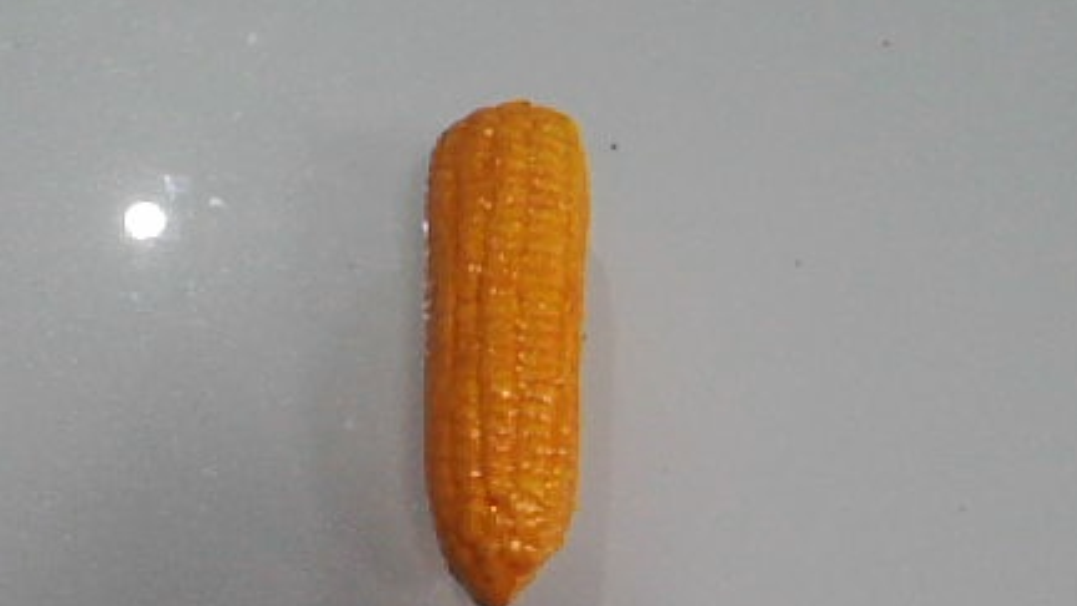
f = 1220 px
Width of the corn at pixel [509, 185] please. 3.8 centimetres
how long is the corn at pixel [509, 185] 13.0 centimetres
